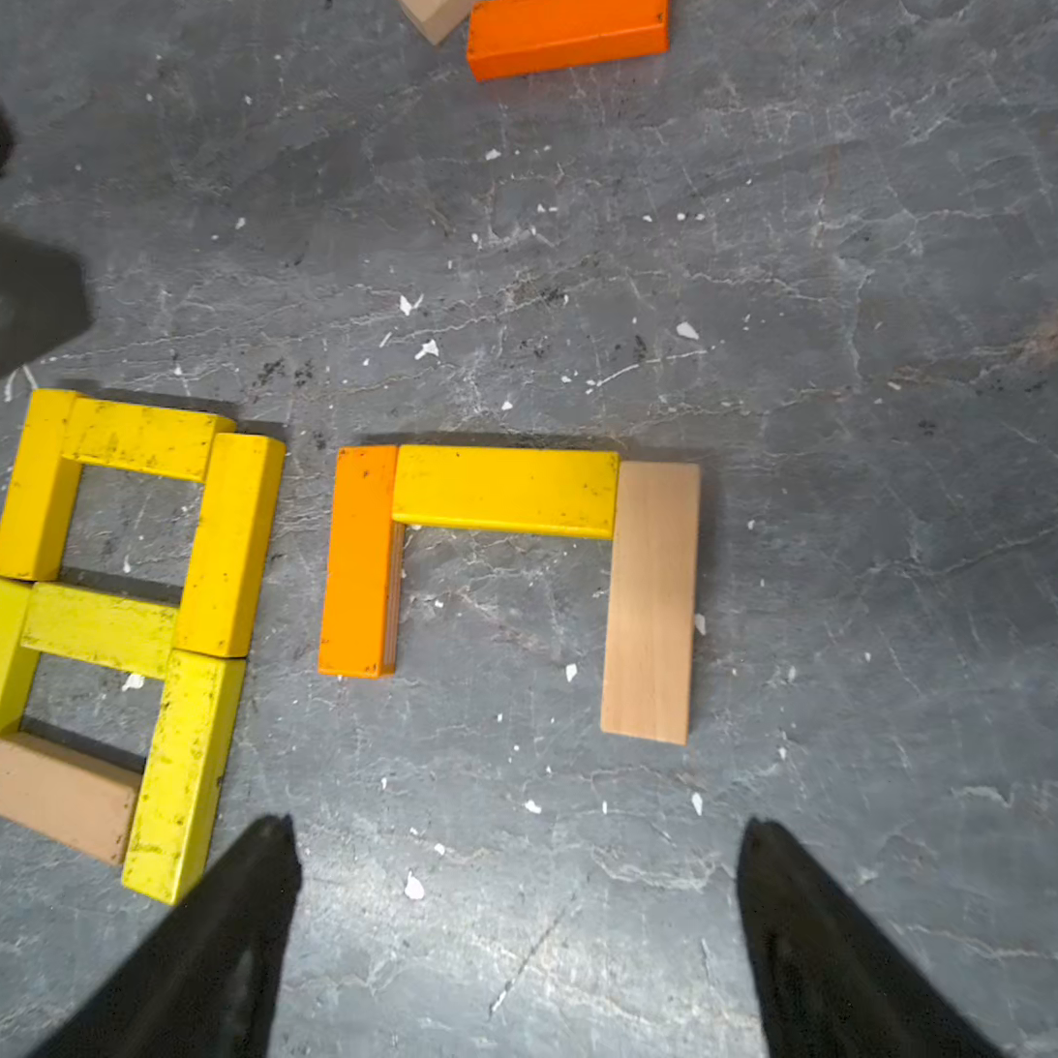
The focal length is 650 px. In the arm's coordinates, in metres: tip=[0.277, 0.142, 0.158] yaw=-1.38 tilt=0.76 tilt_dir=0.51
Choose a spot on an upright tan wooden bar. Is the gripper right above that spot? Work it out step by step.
Upright tan wooden bar: pixel (648, 600)
Spot straight below the gripper: (642, 739)
Offset right in the picture ~ 0.003 m
Offset up in the picture ~ 0.043 m
Picture right, in the arm's axes = (cos(yaw), sin(yaw)) = (cos(-1.38), sin(-1.38)) = (0.190, -0.982)
Picture up, in the arm's axes = (-sin(yaw), cos(yaw)) = (0.982, 0.190)
Move = offset right * picture right + offset up * picture up = 0.003 * (0.190, -0.982) + 0.043 * (0.982, 0.190) = (0.043, 0.005) m
New position = tip + move = (0.277, 0.142) + (0.043, 0.005) = (0.320, 0.147) m
Distance to move = sqrt(0.043**2 + 0.005**2) = 0.043 m
Lined up (within 0.02 m)? 0.043 >= 0.02, so no
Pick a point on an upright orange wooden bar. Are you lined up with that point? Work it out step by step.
Upright orange wooden bar: pixel (359, 559)
Spot straight below the gripper: (642, 739)
Offset right in the picture ~ -0.113 m
Offset up in the picture ~ 0.060 m
Picture right, in the arm's axes = (cos(yaw), sin(yaw)) = (cos(-1.38), sin(-1.38)) = (0.190, -0.982)
Picture up, in the arm's axes = (-sin(yaw), cos(yaw)) = (0.982, 0.190)
Move = offset right * picture right + offset up * picture up = -0.113 * (0.190, -0.982) + 0.060 * (0.982, 0.190) = (0.037, 0.122) m
New position = tip + move = (0.277, 0.142) + (0.037, 0.122) = (0.314, 0.264) m
Distance to move = sqrt(0.037**2 + 0.122**2) = 0.127 m
Lined up (within 0.02 m)? 0.127 >= 0.02, so no
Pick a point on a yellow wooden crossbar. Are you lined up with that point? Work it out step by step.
Yellow wooden crossbar: pixel (505, 491)
Spot straight below the gripper: (642, 739)
Offset right in the picture ~ -0.049 m
Offset up in the picture ~ 0.083 m
Picture right, in the arm's axes = (cos(yaw), sin(yaw)) = (cos(-1.38), sin(-1.38)) = (0.190, -0.982)
Picture up, in the arm's axes = (-sin(yaw), cos(yaw)) = (0.982, 0.190)
Move = offset right * picture right + offset up * picture up = -0.049 * (0.190, -0.982) + 0.083 * (0.982, 0.190) = (0.072, 0.064) m
New position = tip + move = (0.277, 0.142) + (0.072, 0.064) = (0.349, 0.206) m
Distance to move = sqrt(0.072**2 + 0.064**2) = 0.096 m
Lined up (within 0.02 m)? 0.096 >= 0.02, so no
